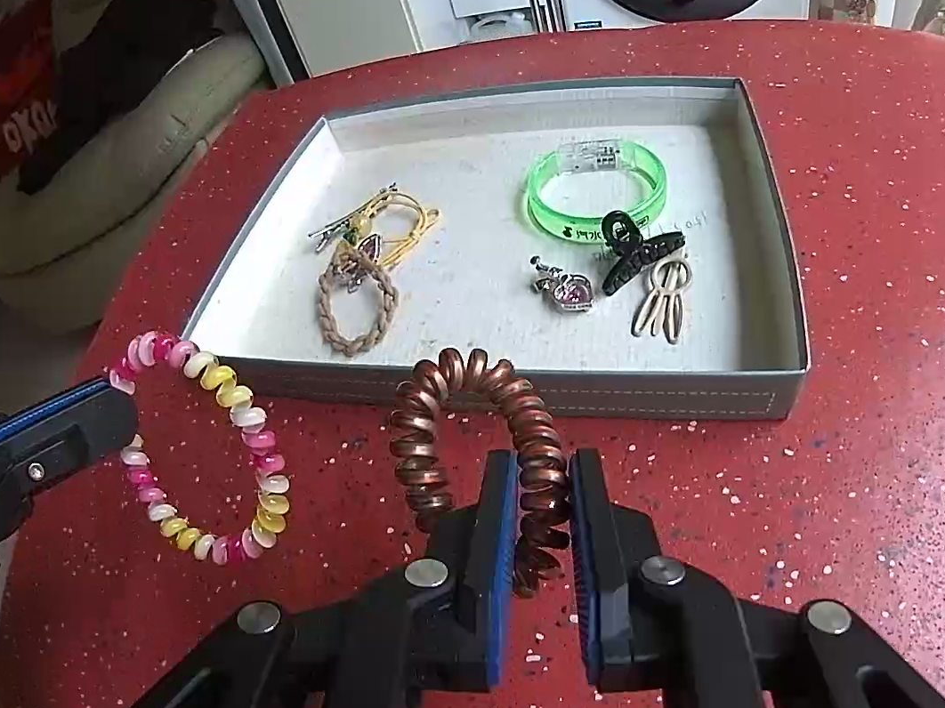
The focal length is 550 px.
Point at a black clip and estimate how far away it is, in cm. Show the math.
Pixel: (634, 250)
Endpoints: (609, 212), (646, 268)
Size in the image = √((646 - 609)² + (268 - 212)²) = 67 px
True size ≈ 3.1 cm
Distance = focal length · true size / size in the image = 550 · 3.1 / 67 = 25.4 cm
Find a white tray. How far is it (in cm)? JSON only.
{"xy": [465, 154], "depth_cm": 34.3}
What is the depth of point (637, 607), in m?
0.075
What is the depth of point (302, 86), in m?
0.496
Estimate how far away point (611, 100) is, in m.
0.322
